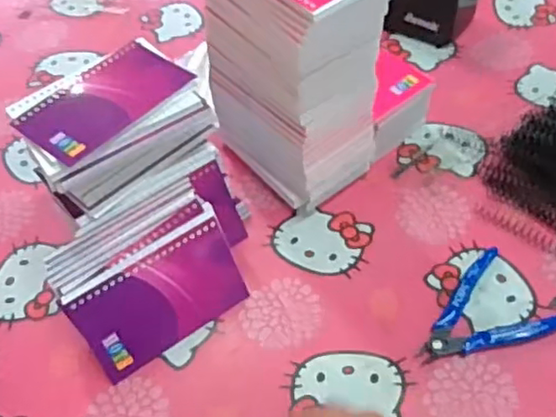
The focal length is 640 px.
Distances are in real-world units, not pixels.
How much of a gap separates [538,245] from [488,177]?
0.09 metres

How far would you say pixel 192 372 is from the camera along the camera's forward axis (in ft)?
1.63

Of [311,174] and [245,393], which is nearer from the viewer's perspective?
[245,393]

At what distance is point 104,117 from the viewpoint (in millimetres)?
503

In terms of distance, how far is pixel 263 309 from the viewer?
528 millimetres

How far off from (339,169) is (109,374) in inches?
10.24

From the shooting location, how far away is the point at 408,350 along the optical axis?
494mm

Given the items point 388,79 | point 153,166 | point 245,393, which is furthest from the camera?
point 388,79

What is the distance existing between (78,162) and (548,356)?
0.38 m

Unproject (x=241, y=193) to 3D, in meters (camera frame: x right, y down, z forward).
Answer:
(-0.035, -0.014, 0.620)

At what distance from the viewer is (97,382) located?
491mm

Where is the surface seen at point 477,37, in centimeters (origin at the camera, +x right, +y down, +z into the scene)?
(23.2, -19.9, 74.9)

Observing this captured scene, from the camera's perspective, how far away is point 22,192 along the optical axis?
63.2 cm

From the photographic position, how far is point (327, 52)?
463 mm

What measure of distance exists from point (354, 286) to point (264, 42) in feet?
0.69

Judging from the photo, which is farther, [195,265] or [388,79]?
[388,79]

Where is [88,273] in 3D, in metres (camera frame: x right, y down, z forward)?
(-0.141, 0.049, 0.475)

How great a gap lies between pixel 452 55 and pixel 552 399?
41.6cm

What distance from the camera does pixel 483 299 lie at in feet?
1.71

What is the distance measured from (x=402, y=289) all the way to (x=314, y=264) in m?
0.08

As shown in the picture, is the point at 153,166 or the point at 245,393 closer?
the point at 245,393

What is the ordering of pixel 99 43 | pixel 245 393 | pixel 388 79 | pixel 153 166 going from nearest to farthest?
pixel 245 393 → pixel 153 166 → pixel 388 79 → pixel 99 43

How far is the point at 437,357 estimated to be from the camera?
487mm
